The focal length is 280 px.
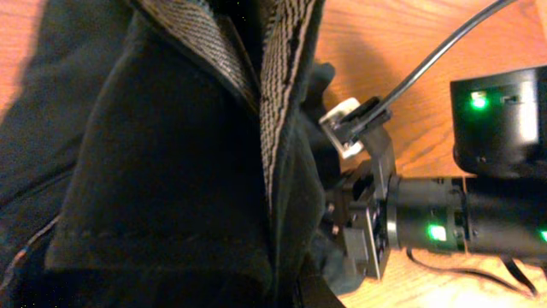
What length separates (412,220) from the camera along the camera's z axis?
19.0 centimetres

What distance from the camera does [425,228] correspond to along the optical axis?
0.185 metres

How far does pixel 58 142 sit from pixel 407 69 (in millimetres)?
421

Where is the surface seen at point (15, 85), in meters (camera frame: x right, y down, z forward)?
(-0.204, -0.054, 0.216)

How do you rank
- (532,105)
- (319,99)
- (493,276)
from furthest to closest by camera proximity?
1. (493,276)
2. (319,99)
3. (532,105)

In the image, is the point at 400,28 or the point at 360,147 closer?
the point at 360,147

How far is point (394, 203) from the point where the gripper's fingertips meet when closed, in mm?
134

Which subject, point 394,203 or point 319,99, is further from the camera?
point 319,99

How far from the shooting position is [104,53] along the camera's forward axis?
0.781 feet

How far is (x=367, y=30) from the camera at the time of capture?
14.94 inches

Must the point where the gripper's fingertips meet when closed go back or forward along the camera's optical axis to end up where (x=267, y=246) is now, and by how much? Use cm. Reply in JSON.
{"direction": "back", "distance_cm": 1.9}

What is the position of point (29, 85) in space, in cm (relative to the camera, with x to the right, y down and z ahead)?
(-19.5, -5.4, 21.8)

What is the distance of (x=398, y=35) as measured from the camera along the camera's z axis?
40.4cm

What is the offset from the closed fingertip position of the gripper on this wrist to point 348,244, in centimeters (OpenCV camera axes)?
(5.3, 3.1, 10.4)

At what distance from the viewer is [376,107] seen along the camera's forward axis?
188 mm

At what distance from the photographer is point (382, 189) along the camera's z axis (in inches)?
7.90

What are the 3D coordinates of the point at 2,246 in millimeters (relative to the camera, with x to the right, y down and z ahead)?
(-188, 63, 189)

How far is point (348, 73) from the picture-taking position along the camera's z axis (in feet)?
1.162

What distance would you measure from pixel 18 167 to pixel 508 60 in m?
0.728

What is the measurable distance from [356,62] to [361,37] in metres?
0.039

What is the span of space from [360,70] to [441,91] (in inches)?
6.17

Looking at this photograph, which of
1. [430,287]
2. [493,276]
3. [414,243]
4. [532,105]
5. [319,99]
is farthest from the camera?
[493,276]

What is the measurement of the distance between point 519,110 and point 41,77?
328 mm

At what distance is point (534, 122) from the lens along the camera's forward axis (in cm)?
14.3

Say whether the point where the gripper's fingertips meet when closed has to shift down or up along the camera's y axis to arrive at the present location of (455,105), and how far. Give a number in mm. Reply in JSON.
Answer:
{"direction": "up", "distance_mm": 64}

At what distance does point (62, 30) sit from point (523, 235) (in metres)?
0.364

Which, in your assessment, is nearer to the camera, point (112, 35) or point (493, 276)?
point (112, 35)
